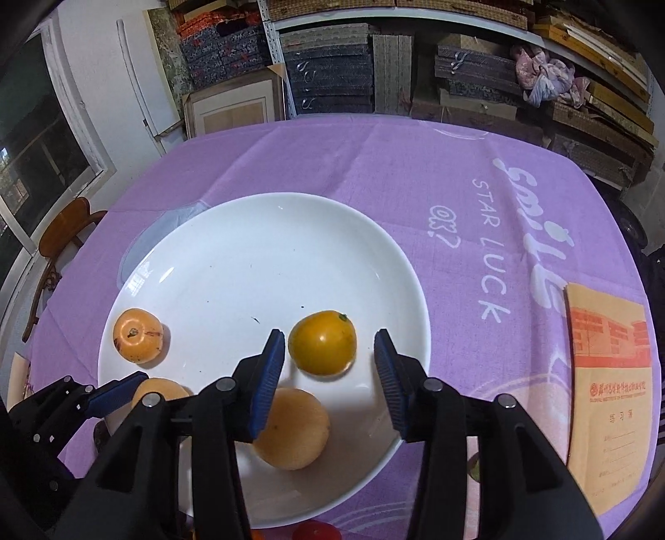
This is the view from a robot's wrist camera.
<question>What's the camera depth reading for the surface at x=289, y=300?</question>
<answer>From the lens, the surface at x=289, y=300 is about 18.8 cm away.</answer>
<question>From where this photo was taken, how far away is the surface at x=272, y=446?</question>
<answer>The depth at the surface at x=272, y=446 is 10.2 cm.</answer>
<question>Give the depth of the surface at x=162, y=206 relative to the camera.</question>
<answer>From the viewpoint of this photo, the surface at x=162, y=206 is 33.6 cm away.</answer>
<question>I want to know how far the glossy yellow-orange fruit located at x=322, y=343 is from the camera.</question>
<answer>The depth of the glossy yellow-orange fruit located at x=322, y=343 is 13.0 cm.</answer>
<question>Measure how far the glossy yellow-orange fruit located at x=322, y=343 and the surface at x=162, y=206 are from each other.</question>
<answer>The glossy yellow-orange fruit located at x=322, y=343 and the surface at x=162, y=206 sit about 36.2 cm from each other.</answer>
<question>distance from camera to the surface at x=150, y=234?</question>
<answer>The surface at x=150, y=234 appears at a camera distance of 29.4 cm.</answer>
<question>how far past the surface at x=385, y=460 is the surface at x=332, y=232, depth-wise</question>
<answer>The surface at x=332, y=232 is more remote from the camera than the surface at x=385, y=460 by 10.7 cm.</answer>
